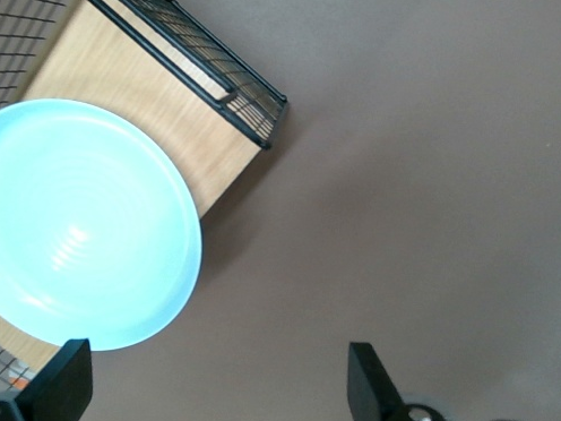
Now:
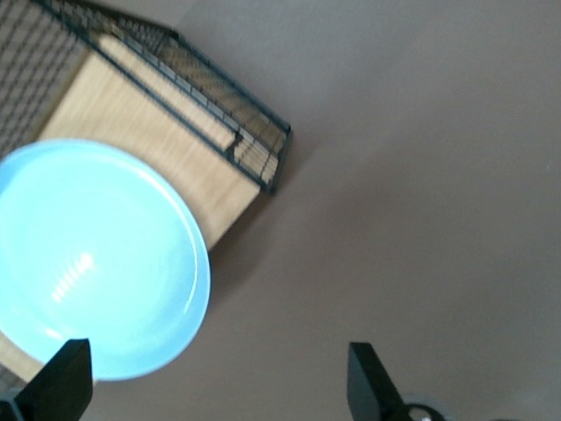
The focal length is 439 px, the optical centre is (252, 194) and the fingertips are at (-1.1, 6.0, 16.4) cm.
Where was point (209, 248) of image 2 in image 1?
[200, 216]
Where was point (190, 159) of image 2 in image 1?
[182, 121]
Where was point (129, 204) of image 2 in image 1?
[118, 169]
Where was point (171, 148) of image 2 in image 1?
[162, 111]
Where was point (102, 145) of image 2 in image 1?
[89, 105]
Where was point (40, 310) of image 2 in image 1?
[27, 285]
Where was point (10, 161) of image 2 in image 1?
out of view
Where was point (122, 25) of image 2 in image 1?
out of view
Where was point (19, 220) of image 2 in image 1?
[3, 186]
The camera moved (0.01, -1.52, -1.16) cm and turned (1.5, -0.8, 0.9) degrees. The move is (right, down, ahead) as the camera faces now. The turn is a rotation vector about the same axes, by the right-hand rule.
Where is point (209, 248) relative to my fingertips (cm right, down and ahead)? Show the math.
Match in image 1: (200, 216)
Lens distortion: small
Corrected for the turn = (200, 216) rotated by (-1.5, 0.8, -0.9) degrees = (207, 228)
Parallax in y = 228 − 248 = -20 px
Pixels from centre = 228 − 194 = 34 px
Depth = (focal length × move down − pixels from centre × move ahead) ÷ parallax = (439 × (-1.52) − 34 × (-1.16)) ÷ (-20) = (-667.28 − (-39.44)) ÷ (-20) = -627.84 ÷ (-20) = 31.4 cm
Right of the camera = (x − centre x) × depth ÷ focal length = (209 − 252) × 31.4 ÷ 439 = -3.1 cm
Down from the camera = (y − centre y) × depth ÷ focal length = (248 − 194) × 31.4 ÷ 439 = 3.9 cm
From the fingertips = (right, down, depth) − fingertips = (-3.1, 3.9, 31.4) − (-1.1, 6.0, 16.4) = (-2.0, -2.1, 15.0) cm
Is that point where the fingertips would close? no
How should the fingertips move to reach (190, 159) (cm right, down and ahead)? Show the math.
Match in image 1: (182, 121)
Lens distortion: small
Corrected for the turn = (182, 121) rotated by (-1.5, 0.8, -0.9) degrees = (187, 134)
Parallax in y = 134 − 159 = -25 px
Pixels from centre = 134 − 194 = -60 px
Depth = (focal length × move down − pixels from centre × move ahead) ÷ parallax = (439 × (-1.52) − (-60) × (-1.16)) ÷ (-25) = (-667.28 − 69.6) ÷ (-25) = -736.88 ÷ (-25) = 29.5 cm
Right of the camera = (x − centre x) × depth ÷ focal length = (190 − 252) × 29.5 ÷ 439 = -4.2 cm
Down from the camera = (y − centre y) × depth ÷ focal length = (159 − 194) × 29.5 ÷ 439 = -2.4 cm
From the fingertips = (right, down, depth) − fingertips = (-4.2, -2.4, 29.5) − (-1.1, 6.0, 16.4) = (-3.1, -8.4, 13.1) cm
Is that point where the fingertips would close? no
